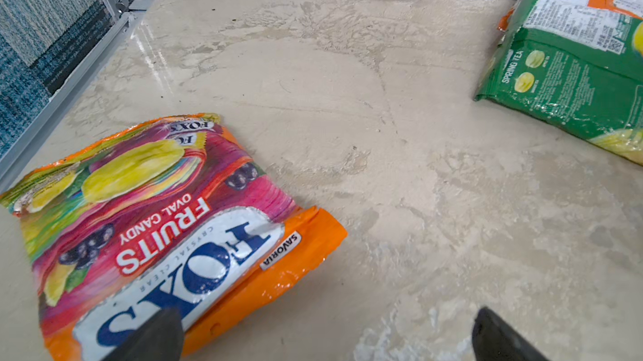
> wrist camera: gripper needs up or down to point at the teal snack packet near (607, 74)?
I'd say up.
> How far in the gripper's pointing direction does the multicoloured snack packet near (156, 220) lie beyond the fingertips?
Around 0.061 m to go.
> Is the closest approach of the TCP's axis to the multicoloured snack packet near (156, 220) within 0.038 m? Answer yes or no.
no
